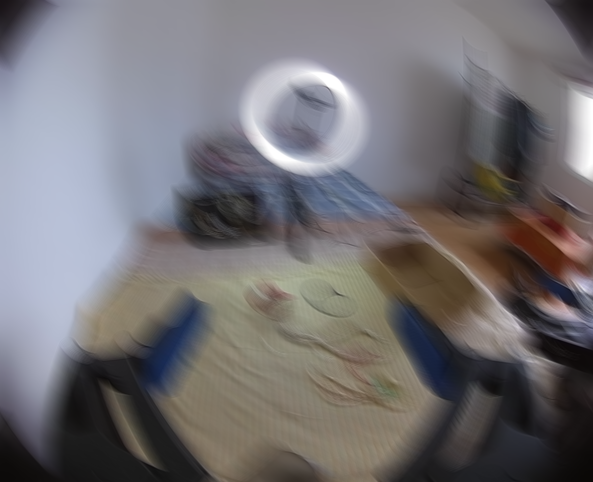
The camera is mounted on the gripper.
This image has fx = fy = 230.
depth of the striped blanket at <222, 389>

260 millimeters

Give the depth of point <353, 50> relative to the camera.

1326 millimeters

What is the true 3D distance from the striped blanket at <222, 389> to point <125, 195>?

567 millimeters

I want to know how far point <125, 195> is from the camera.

511 millimeters

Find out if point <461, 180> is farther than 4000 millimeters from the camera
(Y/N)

N

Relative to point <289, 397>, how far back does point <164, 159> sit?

508 millimeters

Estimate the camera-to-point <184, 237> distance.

632 millimeters

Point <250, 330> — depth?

365 millimeters

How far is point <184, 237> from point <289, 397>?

545 millimeters

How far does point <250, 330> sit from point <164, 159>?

763 millimeters

